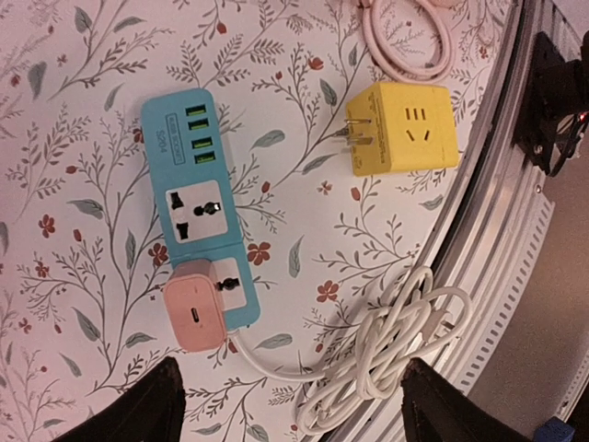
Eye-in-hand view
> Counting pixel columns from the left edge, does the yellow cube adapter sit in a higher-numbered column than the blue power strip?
yes
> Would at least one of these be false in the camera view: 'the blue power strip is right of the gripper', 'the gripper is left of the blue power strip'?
yes
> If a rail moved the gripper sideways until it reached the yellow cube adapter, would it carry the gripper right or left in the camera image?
right
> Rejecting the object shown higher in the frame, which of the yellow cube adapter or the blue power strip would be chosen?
the blue power strip
